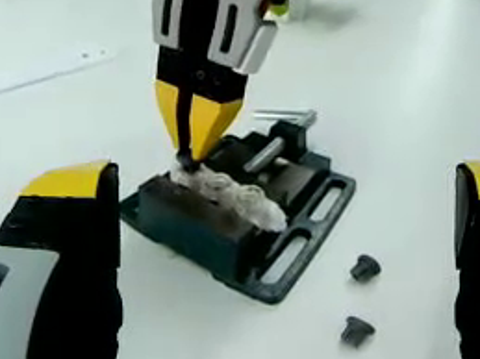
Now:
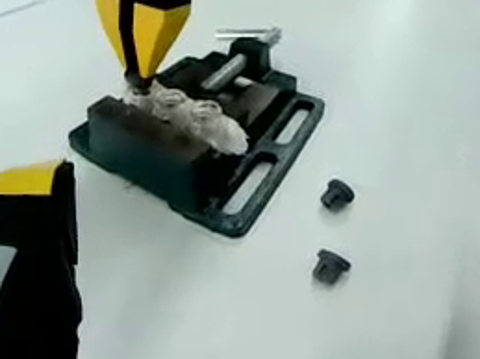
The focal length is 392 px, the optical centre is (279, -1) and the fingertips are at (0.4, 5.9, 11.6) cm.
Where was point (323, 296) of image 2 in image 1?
[349, 357]
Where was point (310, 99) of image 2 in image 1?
[343, 178]
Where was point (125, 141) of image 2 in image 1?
[172, 216]
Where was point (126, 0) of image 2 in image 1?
[185, 91]
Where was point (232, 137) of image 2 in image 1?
[273, 218]
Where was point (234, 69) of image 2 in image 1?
[274, 151]
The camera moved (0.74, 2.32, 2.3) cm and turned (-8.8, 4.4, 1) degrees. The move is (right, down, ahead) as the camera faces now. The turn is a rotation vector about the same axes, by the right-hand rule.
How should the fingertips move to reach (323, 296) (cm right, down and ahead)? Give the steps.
Match in image 1: (349, 357)
Lens distortion: too large to triangulate
Estimated depth ~ 15.6 cm
Right of the camera ~ 2.2 cm
Down from the camera ~ 15.1 cm
Offset = (right, down, depth) - fingertips = (2.2, 15.1, 15.6) - (0.4, 5.9, 11.6) = (1.8, 9.2, 4.0) cm
If I closed now, would that point be between the fingertips? no
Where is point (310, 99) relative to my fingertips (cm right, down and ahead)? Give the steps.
Match in image 1: (343, 178)
Lens distortion: too large to triangulate
Estimated depth ~ 31.3 cm
Right of the camera = (x - centre x) * depth / focal length = (310 - 279) * 31.3 / 392 = 2.5 cm
Down from the camera = (y - centre y) * depth / focal length = (99 - (-1)) * 31.3 / 392 = 8.0 cm
Offset = (right, down, depth) - fingertips = (2.5, 8.0, 31.3) - (0.4, 5.9, 11.6) = (2.1, 2.1, 19.7) cm
If I closed now, would that point be between the fingertips? no
